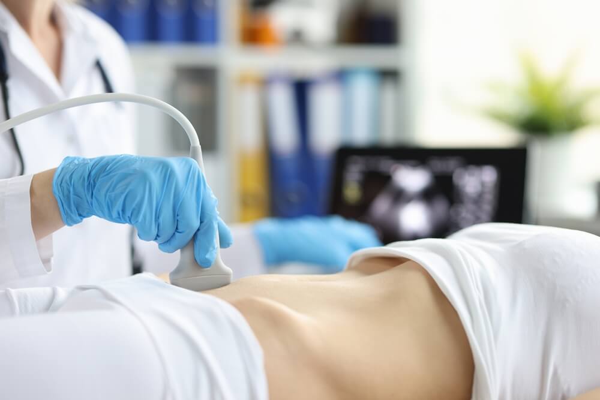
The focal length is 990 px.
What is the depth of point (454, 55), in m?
2.116
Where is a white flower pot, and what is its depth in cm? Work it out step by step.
Position in the image: (550, 175)
Opposite edges: (548, 216), (552, 135)
Apparent span = sqrt((552 - 548)^2 + (216 - 135)^2) = 81 px
Physical span: about 15.1 cm
Distance from the camera = focal length * physical span / apparent span = 990 * 15.1 / 81 = 184.6 cm
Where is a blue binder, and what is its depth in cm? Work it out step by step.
Position in the image: (324, 134)
Opposite edges: (319, 214), (327, 74)
Apparent span = sqrt((327 - 319)^2 + (214 - 74)^2) = 140 px
Physical span: about 28.3 cm
Distance from the camera = focal length * physical span / apparent span = 990 * 28.3 / 140 = 200.1 cm
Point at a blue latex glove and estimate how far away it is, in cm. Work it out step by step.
Position in the image: (144, 200)
Opposite edges: (56, 173), (228, 229)
Apparent span = sqrt((228 - 56)^2 + (229 - 173)^2) = 181 px
Physical span: about 19.4 cm
Distance from the camera = focal length * physical span / apparent span = 990 * 19.4 / 181 = 106.1 cm
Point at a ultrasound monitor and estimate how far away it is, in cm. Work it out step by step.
Position in the image: (428, 188)
Opposite edges: (331, 194), (524, 186)
Apparent span = sqrt((524 - 331)^2 + (194 - 186)^2) = 193 px
Physical span: about 32.6 cm
Distance from the camera = focal length * physical span / apparent span = 990 * 32.6 / 193 = 167.2 cm
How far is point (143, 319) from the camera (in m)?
0.968
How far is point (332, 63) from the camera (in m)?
2.051
